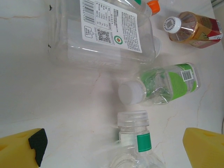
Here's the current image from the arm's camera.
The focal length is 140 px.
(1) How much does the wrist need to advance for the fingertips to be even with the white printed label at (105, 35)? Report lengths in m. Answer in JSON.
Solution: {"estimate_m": 0.095}
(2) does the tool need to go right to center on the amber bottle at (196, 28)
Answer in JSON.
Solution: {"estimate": true}
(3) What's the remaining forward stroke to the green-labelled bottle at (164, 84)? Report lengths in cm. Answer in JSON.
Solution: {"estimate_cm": 10.7}
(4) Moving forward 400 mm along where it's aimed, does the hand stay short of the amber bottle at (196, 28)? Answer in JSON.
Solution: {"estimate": false}
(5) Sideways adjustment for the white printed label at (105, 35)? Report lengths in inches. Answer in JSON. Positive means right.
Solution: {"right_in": -0.4}
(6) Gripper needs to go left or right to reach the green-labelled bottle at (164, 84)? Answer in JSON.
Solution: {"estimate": "right"}
